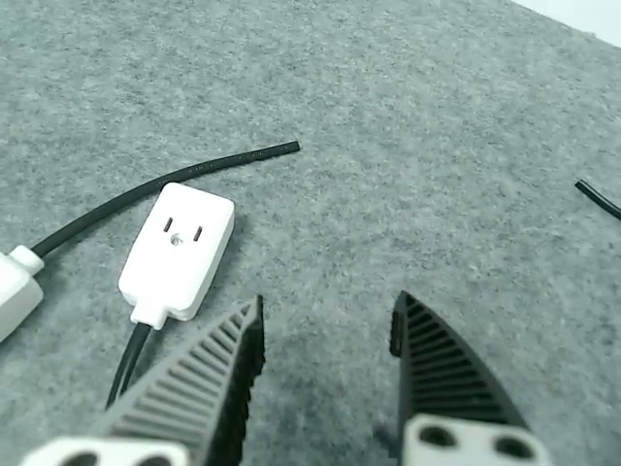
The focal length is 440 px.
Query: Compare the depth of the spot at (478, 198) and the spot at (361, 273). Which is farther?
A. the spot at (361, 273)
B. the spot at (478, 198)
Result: B
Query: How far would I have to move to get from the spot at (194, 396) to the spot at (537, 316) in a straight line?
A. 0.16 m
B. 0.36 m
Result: A
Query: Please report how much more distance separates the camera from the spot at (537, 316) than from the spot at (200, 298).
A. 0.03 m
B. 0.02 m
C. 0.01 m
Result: A
